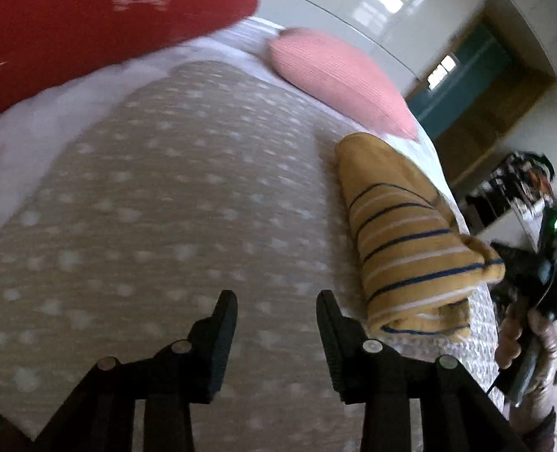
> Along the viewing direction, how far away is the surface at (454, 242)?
The range from the camera to the surface at (454, 242) is 22.7 cm.
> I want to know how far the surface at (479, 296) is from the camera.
In camera coordinates, the surface at (479, 296) has a depth of 43.9 cm.
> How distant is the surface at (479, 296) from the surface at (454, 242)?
The Euclidean distance from the surface at (454, 242) to the surface at (479, 296) measures 36.9 cm.
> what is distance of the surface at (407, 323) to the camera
The surface at (407, 323) sits 22.5 cm from the camera.
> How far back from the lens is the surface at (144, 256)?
The camera is separated from the surface at (144, 256) by 17.5 cm.
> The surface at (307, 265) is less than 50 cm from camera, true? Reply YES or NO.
YES
